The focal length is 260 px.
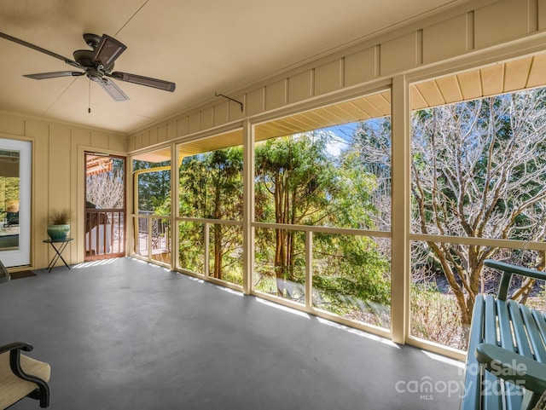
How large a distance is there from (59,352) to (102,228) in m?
4.23

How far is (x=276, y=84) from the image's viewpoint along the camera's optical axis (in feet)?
10.3

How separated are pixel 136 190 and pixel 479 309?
20.4ft

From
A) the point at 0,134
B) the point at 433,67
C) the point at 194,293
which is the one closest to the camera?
the point at 433,67

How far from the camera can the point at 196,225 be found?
4891mm

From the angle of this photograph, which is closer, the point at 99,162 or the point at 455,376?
the point at 455,376

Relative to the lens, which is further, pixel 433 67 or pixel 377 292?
pixel 377 292

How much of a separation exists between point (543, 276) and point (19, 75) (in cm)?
514

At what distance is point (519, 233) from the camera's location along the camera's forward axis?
87.9 inches

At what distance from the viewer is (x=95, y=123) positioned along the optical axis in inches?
199

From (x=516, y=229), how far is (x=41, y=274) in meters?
6.42

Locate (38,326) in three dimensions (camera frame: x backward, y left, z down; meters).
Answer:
(-2.53, 2.25, 1.17)

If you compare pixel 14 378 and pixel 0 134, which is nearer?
pixel 14 378

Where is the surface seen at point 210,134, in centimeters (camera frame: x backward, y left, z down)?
(-412, 98, -111)

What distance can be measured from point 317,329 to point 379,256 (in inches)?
38.6

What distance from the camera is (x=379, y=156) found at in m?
2.80

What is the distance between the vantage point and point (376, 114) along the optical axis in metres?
2.83

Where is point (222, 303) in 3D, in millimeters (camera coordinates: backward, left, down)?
(-3188, 615, 1199)

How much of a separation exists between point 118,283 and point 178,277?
0.86 metres

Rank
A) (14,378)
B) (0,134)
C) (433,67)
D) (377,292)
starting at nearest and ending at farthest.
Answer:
(14,378)
(433,67)
(377,292)
(0,134)

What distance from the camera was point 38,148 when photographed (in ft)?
15.5

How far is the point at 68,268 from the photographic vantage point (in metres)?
4.77

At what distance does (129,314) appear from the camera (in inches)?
111
